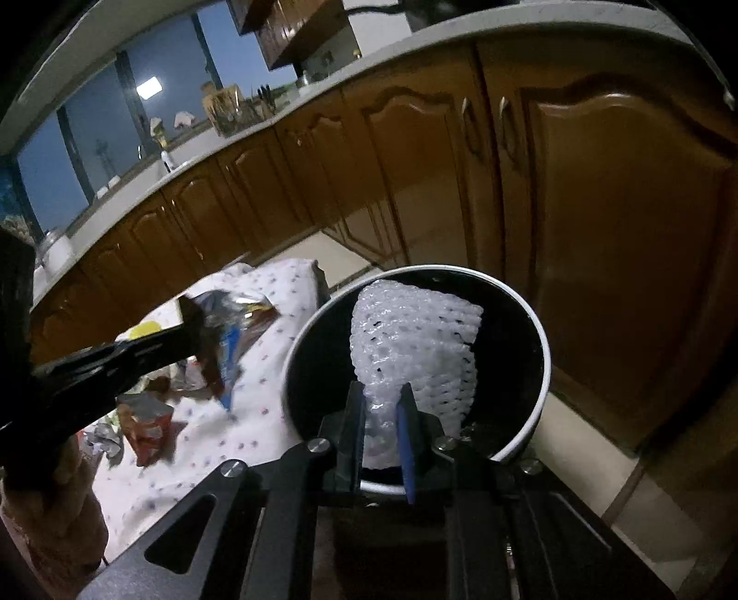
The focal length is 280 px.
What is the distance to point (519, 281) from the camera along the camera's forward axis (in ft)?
1.706

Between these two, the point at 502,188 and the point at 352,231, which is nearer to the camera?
the point at 502,188

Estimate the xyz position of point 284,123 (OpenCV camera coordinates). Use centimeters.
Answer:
(-43.2, -92.1, 108.0)

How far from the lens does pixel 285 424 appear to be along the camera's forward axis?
0.215 m

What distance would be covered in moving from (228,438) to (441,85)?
0.585m

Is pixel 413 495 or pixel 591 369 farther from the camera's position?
pixel 591 369

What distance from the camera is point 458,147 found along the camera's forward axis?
0.437m

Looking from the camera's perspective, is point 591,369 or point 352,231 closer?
point 591,369

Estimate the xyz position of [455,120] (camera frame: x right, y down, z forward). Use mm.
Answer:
(139, -345, 397)

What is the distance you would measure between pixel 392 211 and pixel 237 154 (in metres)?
1.073

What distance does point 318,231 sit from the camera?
1.716 metres

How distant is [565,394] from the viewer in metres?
0.559

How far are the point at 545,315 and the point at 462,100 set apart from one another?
1.420ft

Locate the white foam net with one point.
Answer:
(415,342)

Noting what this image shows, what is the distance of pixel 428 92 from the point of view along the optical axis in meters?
0.394

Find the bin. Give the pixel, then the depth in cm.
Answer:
(526, 432), 13.2 cm

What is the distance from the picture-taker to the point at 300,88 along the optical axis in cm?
118.5

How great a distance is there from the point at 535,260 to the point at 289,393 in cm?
46.4

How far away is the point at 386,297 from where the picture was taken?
142 millimetres
